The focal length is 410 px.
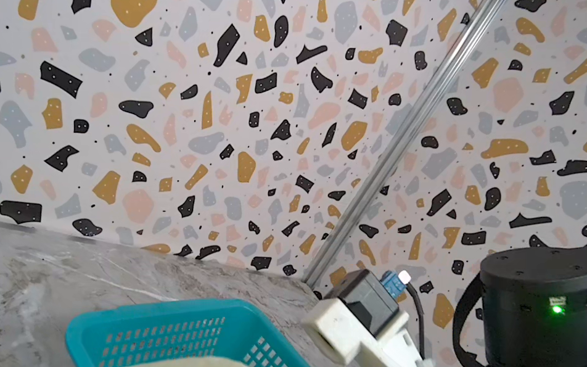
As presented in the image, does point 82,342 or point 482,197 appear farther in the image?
point 482,197

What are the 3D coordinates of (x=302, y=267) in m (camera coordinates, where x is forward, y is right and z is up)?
(1.023, 0.017, -0.200)

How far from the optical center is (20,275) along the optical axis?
46.2cm

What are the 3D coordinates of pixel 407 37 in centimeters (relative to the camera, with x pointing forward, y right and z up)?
(86.2, 20.7, 24.9)

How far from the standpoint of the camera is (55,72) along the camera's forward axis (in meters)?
0.528

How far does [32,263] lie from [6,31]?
0.264m

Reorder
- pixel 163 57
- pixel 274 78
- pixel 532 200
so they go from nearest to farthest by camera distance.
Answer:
pixel 163 57 → pixel 274 78 → pixel 532 200

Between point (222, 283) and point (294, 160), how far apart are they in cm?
26.9

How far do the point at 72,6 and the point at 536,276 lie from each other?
0.546m

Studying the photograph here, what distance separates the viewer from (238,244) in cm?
86.0

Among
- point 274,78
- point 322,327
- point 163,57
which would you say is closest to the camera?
point 322,327

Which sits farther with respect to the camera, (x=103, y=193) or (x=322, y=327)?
(x=103, y=193)

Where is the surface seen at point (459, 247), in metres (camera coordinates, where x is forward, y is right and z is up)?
(0.865, 0.325, -0.125)

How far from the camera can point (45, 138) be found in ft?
1.809

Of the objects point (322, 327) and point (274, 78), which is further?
point (274, 78)

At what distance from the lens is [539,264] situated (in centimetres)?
25.2

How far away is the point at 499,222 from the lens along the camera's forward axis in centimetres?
83.9

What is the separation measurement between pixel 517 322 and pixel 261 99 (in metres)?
0.565

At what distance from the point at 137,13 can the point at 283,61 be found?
25.2cm

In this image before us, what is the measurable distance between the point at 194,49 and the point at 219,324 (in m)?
0.376

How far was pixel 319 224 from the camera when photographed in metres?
0.979

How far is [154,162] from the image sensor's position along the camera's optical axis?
66.6 cm

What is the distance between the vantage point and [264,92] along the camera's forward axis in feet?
2.398
